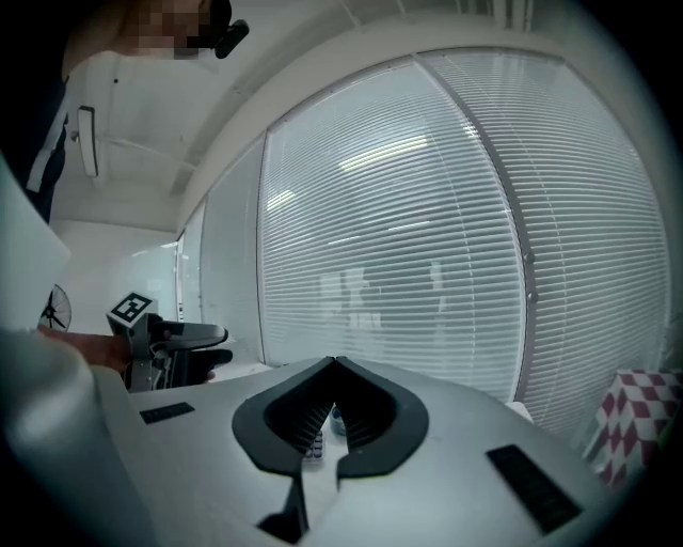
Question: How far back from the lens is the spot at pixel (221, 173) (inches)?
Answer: Roughly 41.6 inches.

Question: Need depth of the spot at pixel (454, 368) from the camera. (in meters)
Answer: Roughly 0.396 meters.

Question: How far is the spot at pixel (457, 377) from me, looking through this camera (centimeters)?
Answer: Roughly 38.8 centimeters.

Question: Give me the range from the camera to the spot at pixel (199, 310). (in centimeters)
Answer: Roughly 118.6 centimeters.

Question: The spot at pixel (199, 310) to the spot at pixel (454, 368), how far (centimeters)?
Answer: Roughly 184.7 centimeters.

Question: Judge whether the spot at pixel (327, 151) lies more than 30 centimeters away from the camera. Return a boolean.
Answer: True

